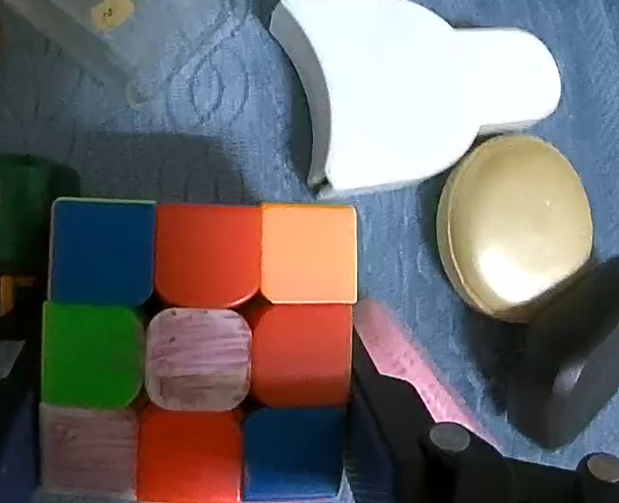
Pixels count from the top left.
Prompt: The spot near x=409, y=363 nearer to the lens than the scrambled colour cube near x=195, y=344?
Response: no

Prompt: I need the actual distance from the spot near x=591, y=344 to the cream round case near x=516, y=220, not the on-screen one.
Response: approximately 0.039 m

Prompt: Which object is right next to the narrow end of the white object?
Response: A shiny, cream-gold rounded object is next to it.

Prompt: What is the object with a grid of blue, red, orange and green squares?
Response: It is a scrambled puzzle cube, like a Rubik's cube.

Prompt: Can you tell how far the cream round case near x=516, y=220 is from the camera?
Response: approximately 0.146 m

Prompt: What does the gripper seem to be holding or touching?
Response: The gripper seems to be holding the colourful puzzle cube.

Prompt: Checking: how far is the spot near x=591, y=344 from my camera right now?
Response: approximately 0.132 m

